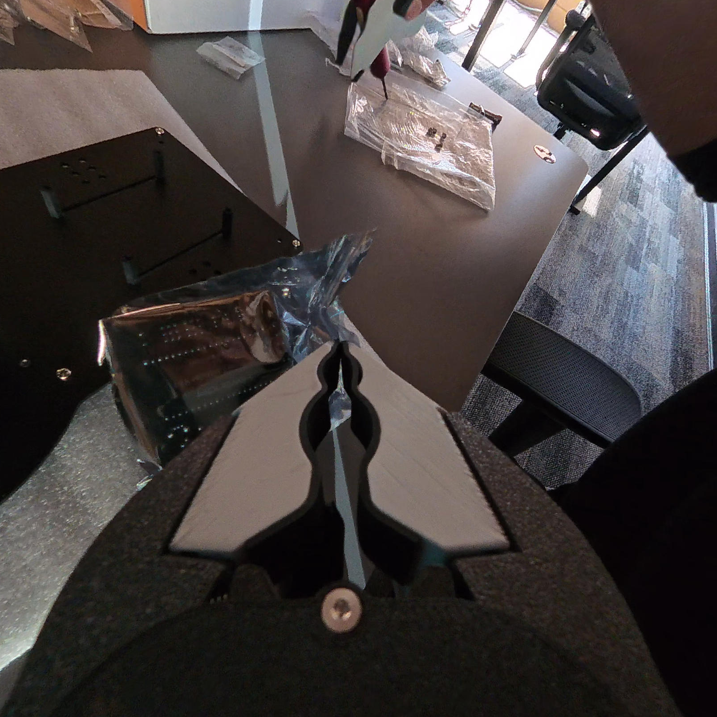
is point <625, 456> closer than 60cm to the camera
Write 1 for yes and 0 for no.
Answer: 1
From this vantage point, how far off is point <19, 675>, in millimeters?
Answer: Around 108mm.
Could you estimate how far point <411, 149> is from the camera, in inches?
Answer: That's 15.0in.
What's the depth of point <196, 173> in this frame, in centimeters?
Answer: 23.8cm from the camera.
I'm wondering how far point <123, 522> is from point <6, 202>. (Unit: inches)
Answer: 8.2in or so.
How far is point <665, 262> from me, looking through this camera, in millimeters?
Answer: Somewhere near 2348mm.
